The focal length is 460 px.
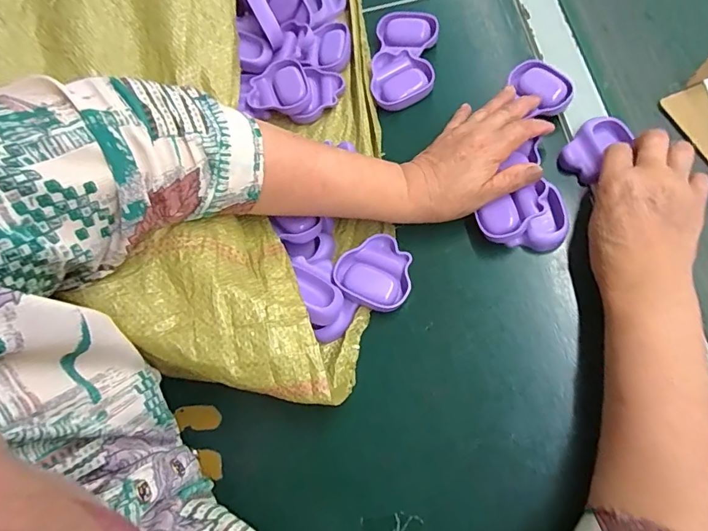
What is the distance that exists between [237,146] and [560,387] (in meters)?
0.296

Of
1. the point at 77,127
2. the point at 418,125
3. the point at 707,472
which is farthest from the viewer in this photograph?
the point at 418,125

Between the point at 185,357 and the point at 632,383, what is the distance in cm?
29.6

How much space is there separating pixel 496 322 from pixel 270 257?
189 millimetres

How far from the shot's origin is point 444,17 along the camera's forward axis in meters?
0.500

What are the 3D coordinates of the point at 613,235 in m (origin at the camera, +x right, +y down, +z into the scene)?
(0.189, -0.022, 0.326)

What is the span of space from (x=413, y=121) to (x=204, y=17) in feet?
0.694

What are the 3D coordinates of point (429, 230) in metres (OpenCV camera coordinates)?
(0.068, -0.032, 0.414)

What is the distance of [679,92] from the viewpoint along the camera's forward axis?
0.418 m

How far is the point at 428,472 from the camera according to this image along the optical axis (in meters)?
0.343

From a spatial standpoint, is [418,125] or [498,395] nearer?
[498,395]

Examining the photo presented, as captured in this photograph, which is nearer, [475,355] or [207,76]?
[475,355]

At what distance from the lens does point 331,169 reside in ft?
1.165

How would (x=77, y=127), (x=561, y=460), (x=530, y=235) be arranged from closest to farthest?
(x=77, y=127) < (x=561, y=460) < (x=530, y=235)

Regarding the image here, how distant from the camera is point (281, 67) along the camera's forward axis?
0.478 meters

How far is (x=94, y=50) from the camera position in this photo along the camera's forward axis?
0.404 meters

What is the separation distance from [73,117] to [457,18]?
0.393 meters

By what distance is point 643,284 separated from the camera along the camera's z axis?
305 mm

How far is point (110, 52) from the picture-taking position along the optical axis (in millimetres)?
409

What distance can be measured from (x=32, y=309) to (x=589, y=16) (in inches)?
21.04

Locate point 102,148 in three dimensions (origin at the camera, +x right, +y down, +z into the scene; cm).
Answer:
(-15.0, -7.0, 28.7)

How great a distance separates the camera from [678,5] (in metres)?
0.455

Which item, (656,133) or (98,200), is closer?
(98,200)
